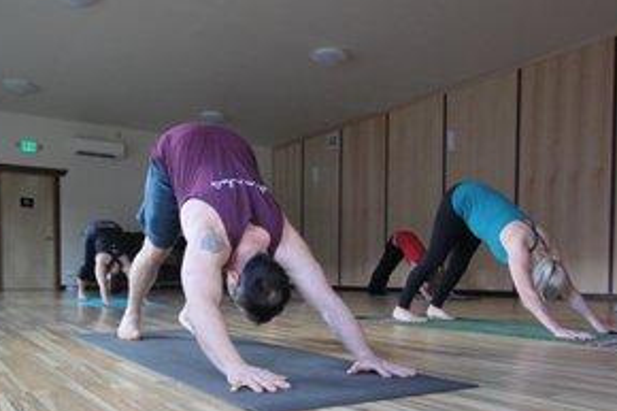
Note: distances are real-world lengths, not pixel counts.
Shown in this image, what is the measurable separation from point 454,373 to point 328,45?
16.9ft

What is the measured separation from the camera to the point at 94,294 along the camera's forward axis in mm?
6534

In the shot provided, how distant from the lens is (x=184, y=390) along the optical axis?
145 cm

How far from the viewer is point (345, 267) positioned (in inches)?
364

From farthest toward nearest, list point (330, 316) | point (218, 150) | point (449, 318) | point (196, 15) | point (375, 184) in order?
point (375, 184)
point (196, 15)
point (449, 318)
point (218, 150)
point (330, 316)

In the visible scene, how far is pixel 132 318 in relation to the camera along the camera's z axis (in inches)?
99.8

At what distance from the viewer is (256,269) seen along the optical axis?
160cm

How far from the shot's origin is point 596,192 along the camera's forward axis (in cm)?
616

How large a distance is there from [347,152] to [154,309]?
17.9ft

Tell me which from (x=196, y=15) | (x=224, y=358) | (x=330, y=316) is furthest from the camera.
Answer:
(x=196, y=15)

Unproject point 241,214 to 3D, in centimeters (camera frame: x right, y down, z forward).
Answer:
(-20, 3, 172)

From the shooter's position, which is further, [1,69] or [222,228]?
[1,69]

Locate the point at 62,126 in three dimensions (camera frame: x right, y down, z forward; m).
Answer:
(-3.76, -1.17, 8.99)

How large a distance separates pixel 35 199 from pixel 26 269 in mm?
1060

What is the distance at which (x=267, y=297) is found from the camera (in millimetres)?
1551

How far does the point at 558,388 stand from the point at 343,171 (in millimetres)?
7934

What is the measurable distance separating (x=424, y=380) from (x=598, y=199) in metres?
5.26

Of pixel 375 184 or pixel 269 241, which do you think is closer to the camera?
pixel 269 241

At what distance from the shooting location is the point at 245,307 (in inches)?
63.8

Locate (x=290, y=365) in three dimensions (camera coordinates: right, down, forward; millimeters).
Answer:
(-59, 509, 1822)

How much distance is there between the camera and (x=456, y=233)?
343cm

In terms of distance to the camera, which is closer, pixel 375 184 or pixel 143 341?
pixel 143 341

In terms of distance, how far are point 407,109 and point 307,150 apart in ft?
7.46
